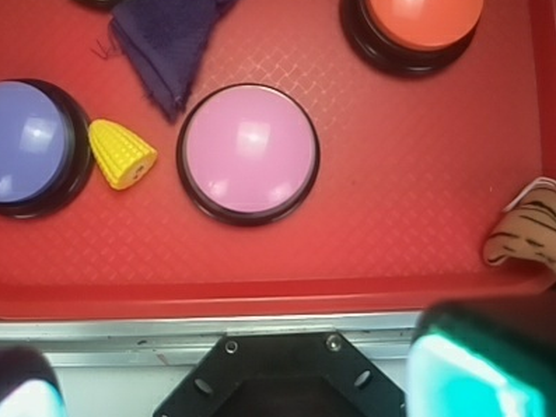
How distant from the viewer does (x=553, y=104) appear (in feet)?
0.979

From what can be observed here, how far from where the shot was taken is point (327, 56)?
0.968 feet

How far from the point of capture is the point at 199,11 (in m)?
0.278

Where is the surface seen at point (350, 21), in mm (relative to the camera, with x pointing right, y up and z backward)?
(45, 115, -286)

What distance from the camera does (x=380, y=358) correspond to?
0.936 ft

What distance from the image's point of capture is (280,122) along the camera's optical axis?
0.262 metres

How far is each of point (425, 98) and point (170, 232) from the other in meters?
0.182

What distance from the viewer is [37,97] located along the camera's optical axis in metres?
0.239

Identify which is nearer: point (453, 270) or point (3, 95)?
point (3, 95)

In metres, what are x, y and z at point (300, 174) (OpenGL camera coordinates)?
(0.013, 0.019, -0.264)

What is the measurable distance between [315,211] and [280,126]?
0.060 m

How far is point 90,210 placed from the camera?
10.81 inches

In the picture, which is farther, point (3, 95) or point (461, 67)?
point (461, 67)

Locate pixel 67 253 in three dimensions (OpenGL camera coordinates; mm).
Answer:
(-128, -28, -272)

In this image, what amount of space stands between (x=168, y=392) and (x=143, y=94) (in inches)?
7.25

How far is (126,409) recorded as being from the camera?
10.72 inches

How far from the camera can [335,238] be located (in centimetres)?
29.0

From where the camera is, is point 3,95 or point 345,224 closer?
point 3,95

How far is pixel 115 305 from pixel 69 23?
17.9cm

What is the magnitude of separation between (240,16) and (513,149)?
0.195 meters

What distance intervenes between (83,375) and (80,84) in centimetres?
18.0
